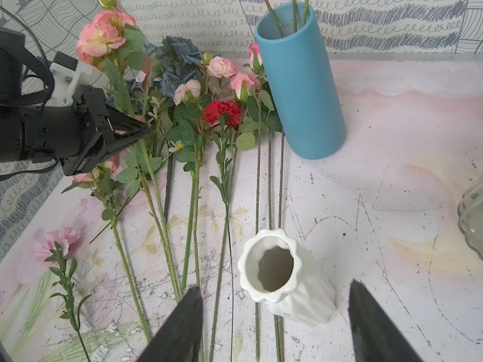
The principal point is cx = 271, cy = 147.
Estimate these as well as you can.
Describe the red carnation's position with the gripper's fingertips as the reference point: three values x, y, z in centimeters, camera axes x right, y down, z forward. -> (-8.2, -10.7, 41.2)
